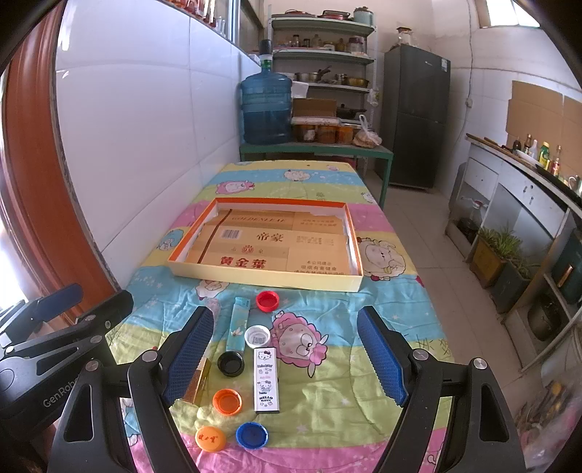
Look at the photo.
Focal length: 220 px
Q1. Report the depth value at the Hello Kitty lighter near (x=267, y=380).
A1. 0.206 meters

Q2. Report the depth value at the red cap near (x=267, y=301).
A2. 0.306 meters

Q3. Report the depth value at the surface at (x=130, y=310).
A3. 0.128 meters

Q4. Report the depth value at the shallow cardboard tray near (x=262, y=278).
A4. 0.317 meters

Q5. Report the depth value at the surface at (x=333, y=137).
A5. 1.078 meters

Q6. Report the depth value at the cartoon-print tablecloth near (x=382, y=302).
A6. 0.301 meters

